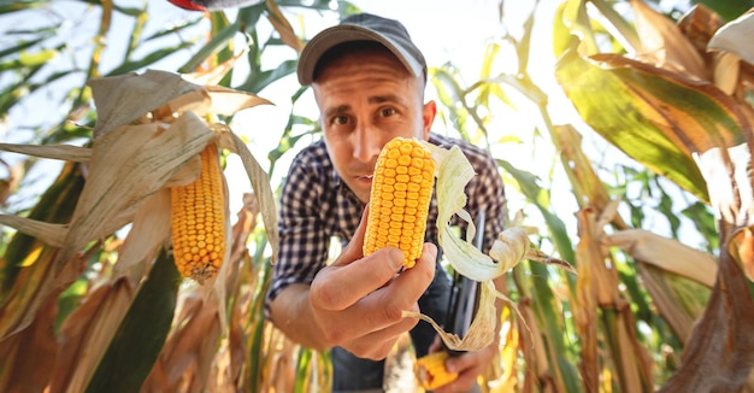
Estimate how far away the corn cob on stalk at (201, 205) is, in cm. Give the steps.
Opposite edges: (205, 148), (204, 283)
Physical span ≈ 16.9 cm
Span in the image = sqrt((205 - 204)^2 + (283 - 148)^2) = 135 px
Focal length ≈ 460 px
Distance = focal length * physical span / span in the image = 460 * 16.9 / 135 = 57.6 cm
